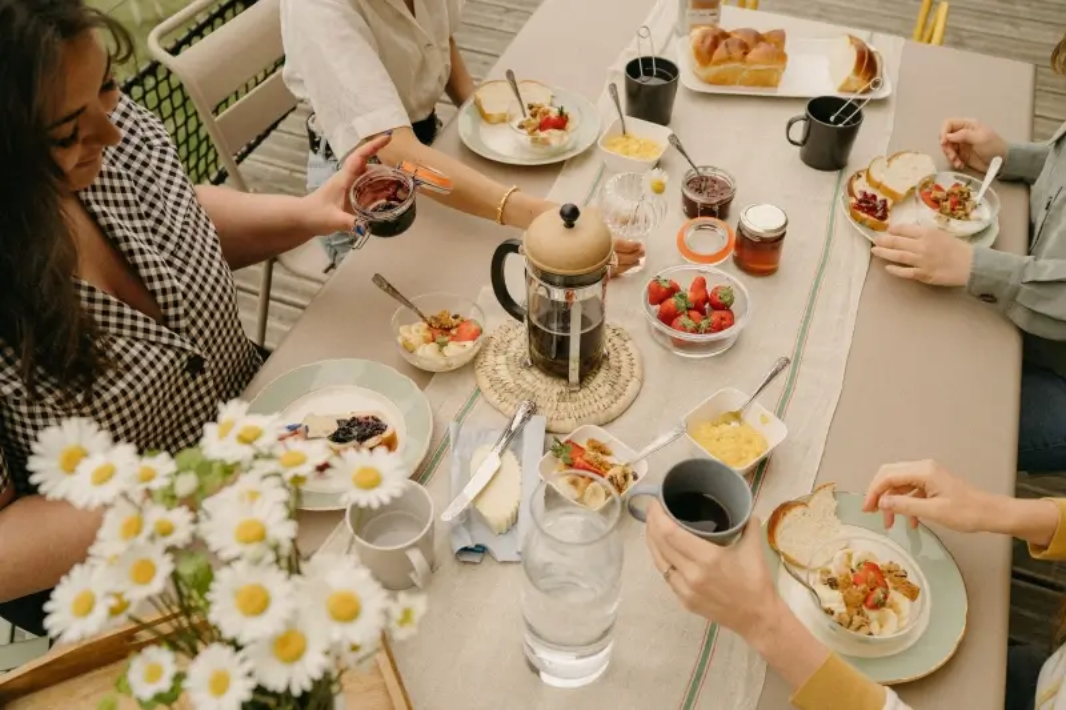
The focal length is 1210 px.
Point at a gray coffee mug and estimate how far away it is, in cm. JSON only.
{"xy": [701, 500], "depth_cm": 121.0}
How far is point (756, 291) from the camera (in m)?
1.555
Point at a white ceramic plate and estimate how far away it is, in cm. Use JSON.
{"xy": [794, 76], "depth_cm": 190.3}
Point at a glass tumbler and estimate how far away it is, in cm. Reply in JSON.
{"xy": [572, 580], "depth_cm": 115.0}
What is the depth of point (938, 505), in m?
1.240
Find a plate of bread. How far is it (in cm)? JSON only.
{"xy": [780, 64], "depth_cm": 185.1}
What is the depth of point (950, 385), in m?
1.426
